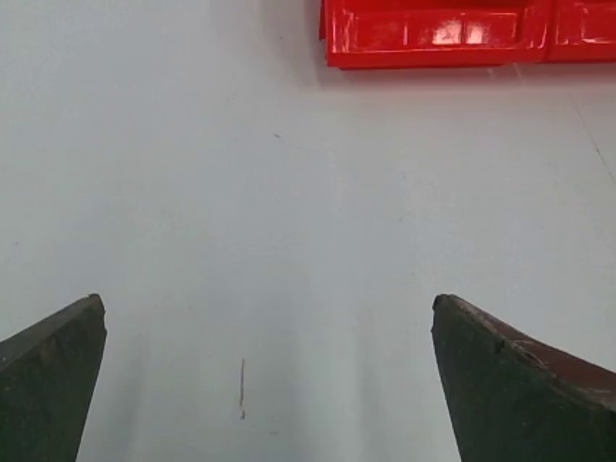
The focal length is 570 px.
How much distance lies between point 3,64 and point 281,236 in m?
0.234

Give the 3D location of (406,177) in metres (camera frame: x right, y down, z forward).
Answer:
(0.053, -0.029, 0.310)

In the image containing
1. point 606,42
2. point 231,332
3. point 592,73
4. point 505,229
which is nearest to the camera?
point 231,332

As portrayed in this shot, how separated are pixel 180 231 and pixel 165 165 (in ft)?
0.155

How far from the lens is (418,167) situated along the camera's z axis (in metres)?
0.314

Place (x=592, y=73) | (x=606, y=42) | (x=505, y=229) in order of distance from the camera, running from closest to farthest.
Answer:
1. (x=505, y=229)
2. (x=606, y=42)
3. (x=592, y=73)

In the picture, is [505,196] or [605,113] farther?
[605,113]

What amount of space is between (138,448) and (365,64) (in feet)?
0.761

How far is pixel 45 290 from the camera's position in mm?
258

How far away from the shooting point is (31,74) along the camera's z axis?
35.7 cm

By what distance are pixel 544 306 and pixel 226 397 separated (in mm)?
149

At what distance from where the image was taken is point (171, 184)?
30.2 cm

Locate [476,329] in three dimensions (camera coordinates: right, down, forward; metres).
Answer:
(0.036, 0.021, 0.123)

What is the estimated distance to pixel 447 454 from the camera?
0.725ft

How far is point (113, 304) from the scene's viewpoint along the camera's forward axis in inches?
10.05

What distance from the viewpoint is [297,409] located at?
229 millimetres

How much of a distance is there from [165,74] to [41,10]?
12.7 cm

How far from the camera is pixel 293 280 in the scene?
10.53 inches

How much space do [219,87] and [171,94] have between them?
3.0cm

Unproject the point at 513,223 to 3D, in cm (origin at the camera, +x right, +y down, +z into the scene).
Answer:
(10.4, -0.4, 29.3)

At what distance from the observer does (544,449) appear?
9.2cm

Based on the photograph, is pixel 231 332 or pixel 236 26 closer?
pixel 231 332
